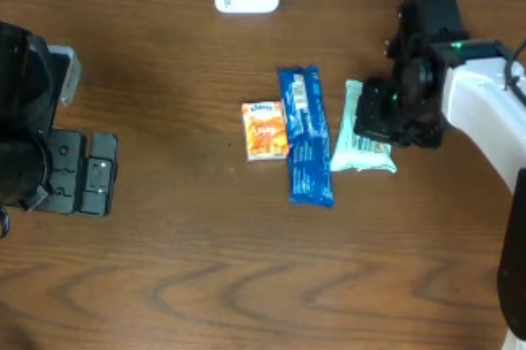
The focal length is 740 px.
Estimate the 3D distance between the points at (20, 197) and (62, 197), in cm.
3.3
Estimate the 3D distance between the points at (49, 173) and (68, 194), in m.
0.022
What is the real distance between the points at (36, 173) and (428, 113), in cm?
42.6
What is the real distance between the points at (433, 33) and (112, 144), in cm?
36.4
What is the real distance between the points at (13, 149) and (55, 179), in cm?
6.0
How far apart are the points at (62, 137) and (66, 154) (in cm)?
1.3
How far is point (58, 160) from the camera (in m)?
0.563
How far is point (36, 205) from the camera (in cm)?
56.9
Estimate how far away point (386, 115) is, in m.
0.843
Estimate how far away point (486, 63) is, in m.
0.654
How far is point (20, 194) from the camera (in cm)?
53.8
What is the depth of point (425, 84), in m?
0.690
